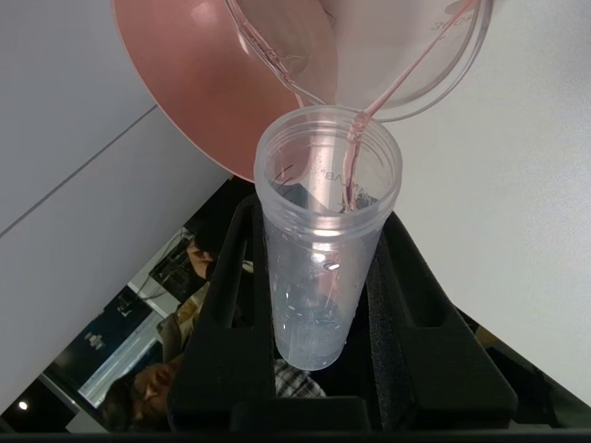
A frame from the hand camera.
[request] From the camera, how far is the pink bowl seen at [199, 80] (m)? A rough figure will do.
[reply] The pink bowl seen at [199, 80] sits about 0.29 meters away.
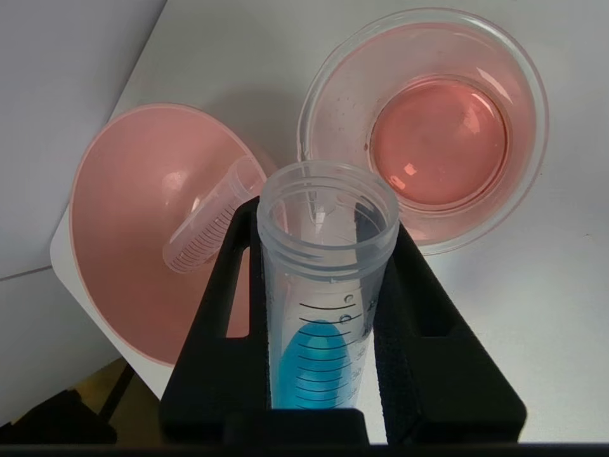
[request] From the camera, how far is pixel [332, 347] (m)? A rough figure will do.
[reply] Pixel [332, 347] sits about 0.11 meters away.
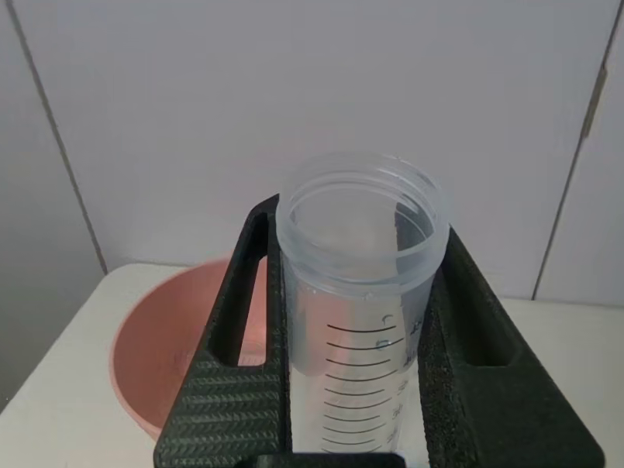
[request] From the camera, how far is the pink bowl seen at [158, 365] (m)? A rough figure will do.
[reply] The pink bowl seen at [158, 365] sits about 0.34 meters away.
